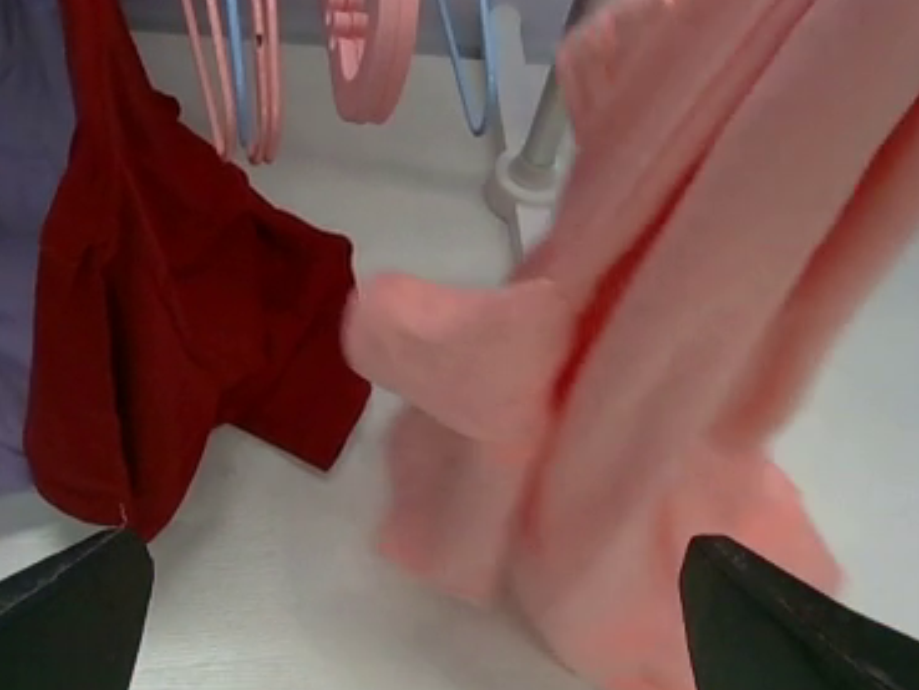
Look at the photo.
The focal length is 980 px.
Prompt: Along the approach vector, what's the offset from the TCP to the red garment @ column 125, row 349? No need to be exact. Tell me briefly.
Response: Looks like 21 cm.

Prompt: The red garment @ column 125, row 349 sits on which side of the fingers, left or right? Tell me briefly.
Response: Should be left.

